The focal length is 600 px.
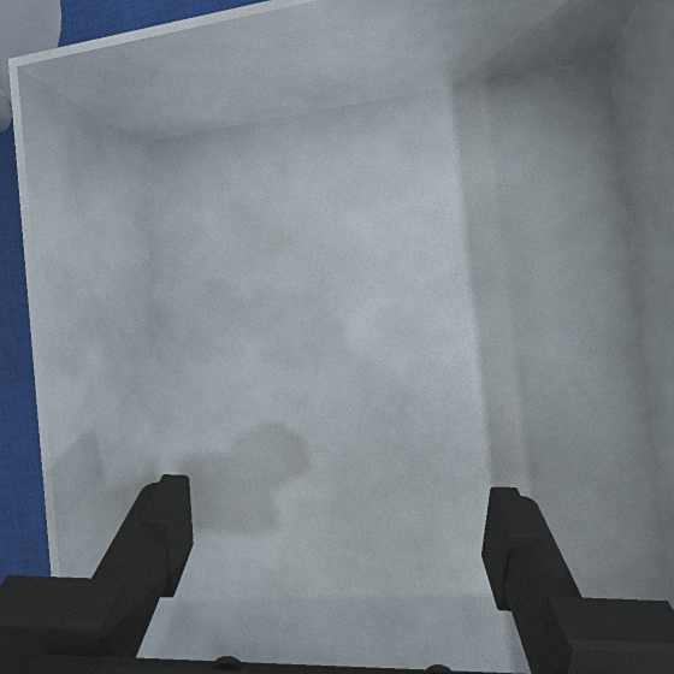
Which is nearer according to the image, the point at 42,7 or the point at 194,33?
the point at 194,33

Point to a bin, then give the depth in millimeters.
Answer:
[356,311], 252 millimeters

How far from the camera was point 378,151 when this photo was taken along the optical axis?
0.25 m

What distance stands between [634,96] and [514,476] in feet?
0.48

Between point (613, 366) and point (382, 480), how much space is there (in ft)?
0.33

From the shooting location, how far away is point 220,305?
0.26 metres

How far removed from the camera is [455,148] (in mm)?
245

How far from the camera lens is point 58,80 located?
0.685 ft

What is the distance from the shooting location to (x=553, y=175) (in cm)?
23.7

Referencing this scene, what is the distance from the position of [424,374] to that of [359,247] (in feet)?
0.20

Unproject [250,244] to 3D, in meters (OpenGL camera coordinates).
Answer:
(-0.037, 0.040, -0.262)

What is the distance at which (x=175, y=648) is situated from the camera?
0.26 m

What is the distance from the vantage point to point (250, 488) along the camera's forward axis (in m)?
0.26

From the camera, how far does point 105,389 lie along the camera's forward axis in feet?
0.74

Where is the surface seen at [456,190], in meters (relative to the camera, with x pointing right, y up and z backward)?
(0.049, 0.059, -0.245)

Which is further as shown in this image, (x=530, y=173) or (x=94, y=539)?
(x=530, y=173)

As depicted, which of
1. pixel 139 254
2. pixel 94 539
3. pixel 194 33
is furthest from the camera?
pixel 139 254

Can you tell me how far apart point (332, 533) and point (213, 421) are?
0.231 ft
